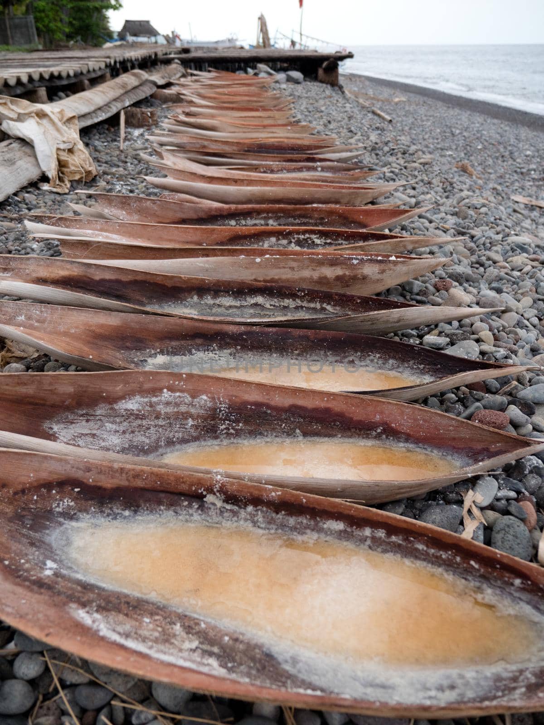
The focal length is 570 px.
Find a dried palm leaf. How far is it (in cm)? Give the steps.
Pixel: (205, 237)
Opposite edges: (27, 228), (454, 240)
Span in the image = √((454 − 27)² + (240 − 228)²) = 427 px
Physical span ≈ 96.6 cm
Distance from the camera = focal length × physical span / span in the image = 570 × 96.6 / 427 = 129.0 cm
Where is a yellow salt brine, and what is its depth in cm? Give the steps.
Pixel: (316, 460)
Opposite edges: (166, 455), (458, 464)
Span in the image = √((458 − 166)² + (464 − 455)²) = 292 px
Physical span ≈ 42.7 cm
Distance from the camera = focal length × physical span / span in the image = 570 × 42.7 / 292 = 83.4 cm
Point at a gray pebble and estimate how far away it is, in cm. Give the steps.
Pixel: (112, 677)
Opposite edges: (89, 665), (132, 685)
Span in the image = √((132 − 89)² + (685 − 665)²) = 47 px
Physical span ≈ 5.2 cm
Distance from the camera = focal length × physical span / span in the image = 570 × 5.2 / 47 = 63.1 cm
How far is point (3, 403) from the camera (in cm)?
83.5
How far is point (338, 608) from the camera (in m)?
0.66
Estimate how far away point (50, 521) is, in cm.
72.9
